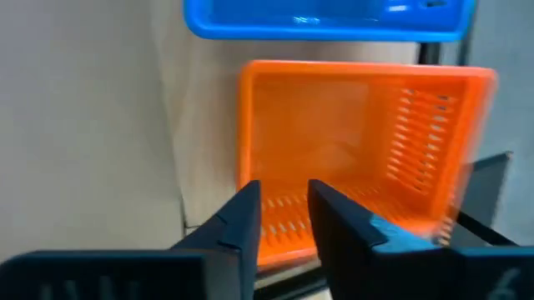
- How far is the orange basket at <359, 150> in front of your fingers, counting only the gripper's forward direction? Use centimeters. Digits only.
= 15.1
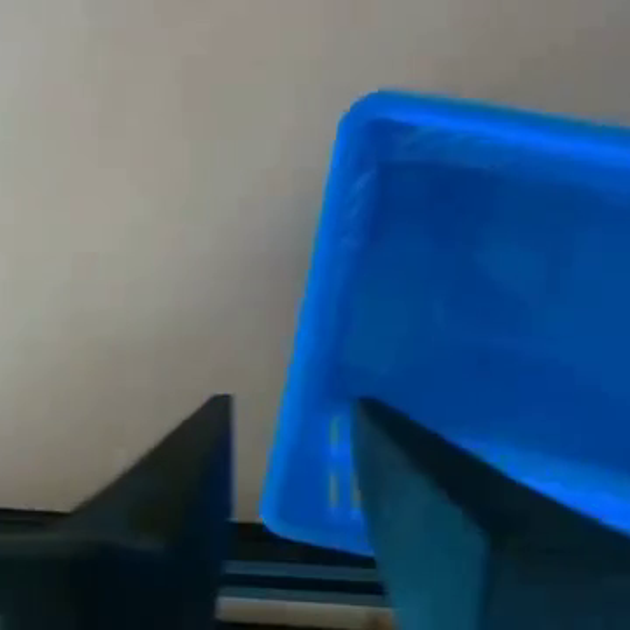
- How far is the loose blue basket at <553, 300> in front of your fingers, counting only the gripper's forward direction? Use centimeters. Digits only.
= 11.0
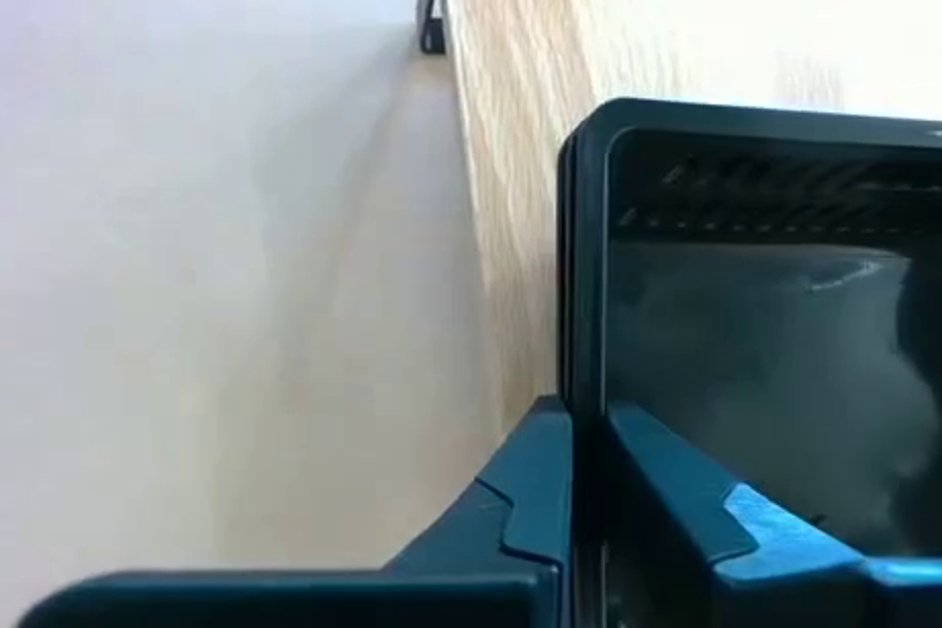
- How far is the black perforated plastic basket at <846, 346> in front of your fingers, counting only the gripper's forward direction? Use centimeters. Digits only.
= 6.0
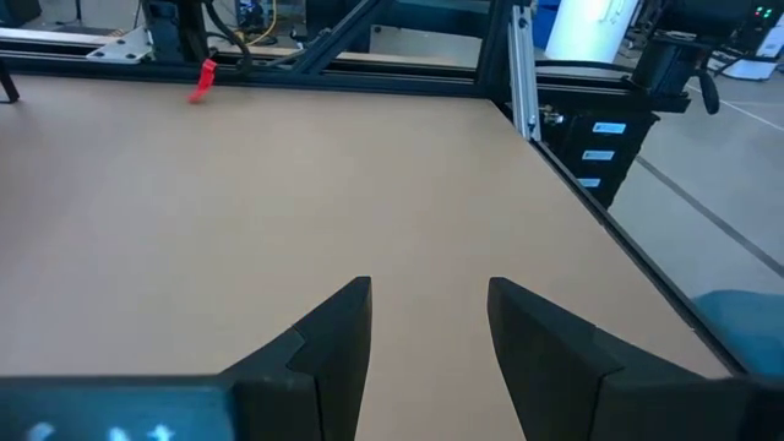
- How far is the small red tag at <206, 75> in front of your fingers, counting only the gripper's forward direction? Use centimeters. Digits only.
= 34.2
